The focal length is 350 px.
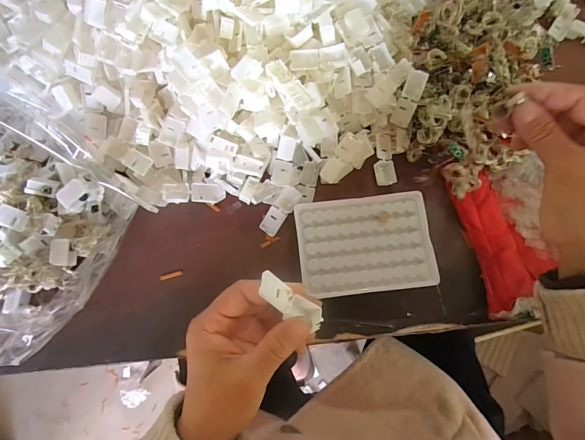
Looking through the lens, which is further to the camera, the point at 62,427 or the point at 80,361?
the point at 62,427

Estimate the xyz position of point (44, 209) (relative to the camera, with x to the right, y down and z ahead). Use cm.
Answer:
(-23.1, -1.0, 32.6)

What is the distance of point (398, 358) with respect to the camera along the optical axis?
17.10 inches

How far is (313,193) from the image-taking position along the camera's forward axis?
0.38 meters

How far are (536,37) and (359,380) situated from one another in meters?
0.44

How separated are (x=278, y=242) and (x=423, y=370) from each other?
0.810ft

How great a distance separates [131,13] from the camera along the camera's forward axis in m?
0.31

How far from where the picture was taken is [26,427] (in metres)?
0.96

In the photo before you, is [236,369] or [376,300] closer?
[236,369]

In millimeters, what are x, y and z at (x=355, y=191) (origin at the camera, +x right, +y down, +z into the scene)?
(69, -31, 385)

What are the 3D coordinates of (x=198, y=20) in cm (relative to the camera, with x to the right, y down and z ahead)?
(-9.4, -19.8, 34.8)

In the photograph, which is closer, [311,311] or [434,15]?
[311,311]

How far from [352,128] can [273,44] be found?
120mm

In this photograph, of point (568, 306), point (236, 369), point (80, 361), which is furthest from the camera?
point (80, 361)

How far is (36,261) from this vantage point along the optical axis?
324mm

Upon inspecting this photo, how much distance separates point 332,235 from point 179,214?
0.17 metres

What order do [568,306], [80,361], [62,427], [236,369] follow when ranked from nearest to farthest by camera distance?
[236,369], [568,306], [80,361], [62,427]

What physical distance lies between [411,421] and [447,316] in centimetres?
14.3

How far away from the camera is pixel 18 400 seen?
959 millimetres

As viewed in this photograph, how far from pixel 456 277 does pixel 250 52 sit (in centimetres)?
30.3

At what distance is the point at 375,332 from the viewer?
347 millimetres

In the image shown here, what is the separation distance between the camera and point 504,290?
34.6cm

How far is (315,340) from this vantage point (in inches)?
13.36
